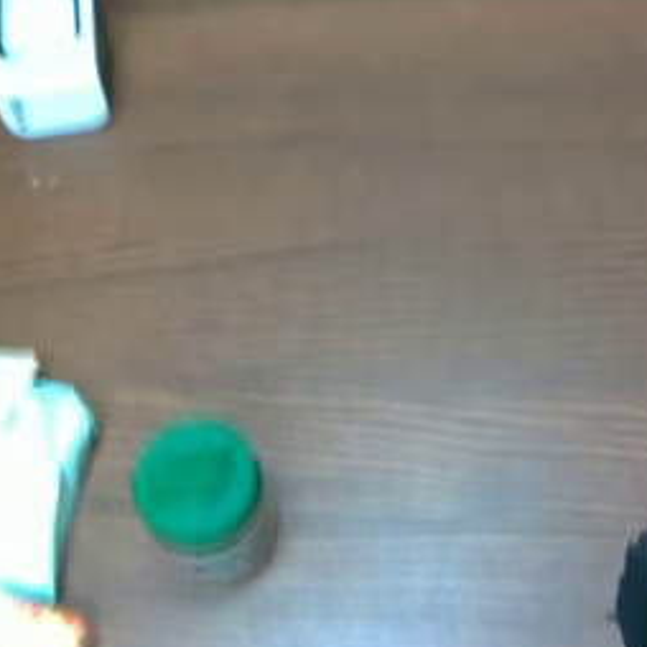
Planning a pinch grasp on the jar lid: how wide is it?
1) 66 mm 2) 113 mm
1
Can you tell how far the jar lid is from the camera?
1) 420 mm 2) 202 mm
1
